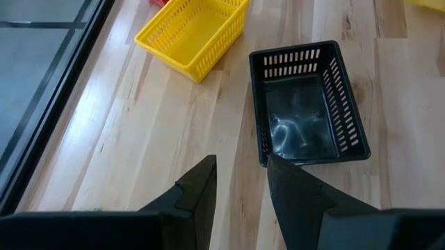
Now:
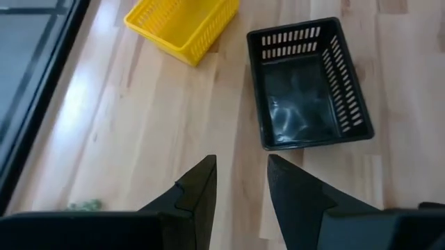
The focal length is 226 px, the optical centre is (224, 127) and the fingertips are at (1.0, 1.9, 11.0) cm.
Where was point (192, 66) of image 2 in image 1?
[197, 82]
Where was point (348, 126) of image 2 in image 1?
[346, 146]
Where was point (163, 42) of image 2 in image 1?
[170, 60]
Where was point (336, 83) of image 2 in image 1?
[335, 103]
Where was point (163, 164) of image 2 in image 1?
[165, 175]
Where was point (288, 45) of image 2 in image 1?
[290, 65]
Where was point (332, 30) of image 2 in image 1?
[331, 52]
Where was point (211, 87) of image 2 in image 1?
[214, 103]
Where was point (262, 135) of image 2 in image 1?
[260, 150]
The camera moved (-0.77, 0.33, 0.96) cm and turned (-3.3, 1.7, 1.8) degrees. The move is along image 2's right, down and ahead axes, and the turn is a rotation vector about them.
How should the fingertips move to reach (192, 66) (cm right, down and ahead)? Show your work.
Match in image 1: (197, 82)
Lens distortion: small
With the camera's turn undone = (197, 82) rotated by (3.3, -1.7, -1.8) degrees = (188, 69)
Parallax in x = 188 − 192 = -4 px, too small to triangulate
Depth ≈ 34.6 cm
Right of the camera = (x − centre x) × depth / focal length = (192 − 224) × 34.6 / 226 = -4.9 cm
Down from the camera = (y − centre y) × depth / focal length = (66 − 127) × 34.6 / 226 = -9.3 cm
Offset = (right, down, depth) − fingertips = (-4.9, -9.3, 34.6) − (1.0, 1.9, 11.0) = (-5.9, -11.2, 23.6) cm
Would closing now pinch that exact spot? no
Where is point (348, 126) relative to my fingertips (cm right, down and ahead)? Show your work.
Match in image 1: (346, 146)
Lens distortion: small
With the camera's turn undone = (346, 146) rotated by (3.3, -1.7, -1.8) degrees = (337, 129)
Parallax in x = 337 − 348 = -11 px
Pixels from centre = 337 − 224 = 113 px
Depth = (focal length × move right − pixels from centre × move ahead) / parallax = (226 × (-0.77) − 113 × 0.96) / (-11) = (-174.02 − 108.48) / (-11) = -282.5 / (-11) = 25.7 cm
Right of the camera ≈ 14.3 cm
Down from the camera ≈ 0.0 cm
Offset = (right, down, depth) − fingertips = (14.3, 0.0, 25.7) − (1.0, 1.9, 11.0) = (13.3, -1.9, 14.7) cm
Would closing now pinch that exact spot? no
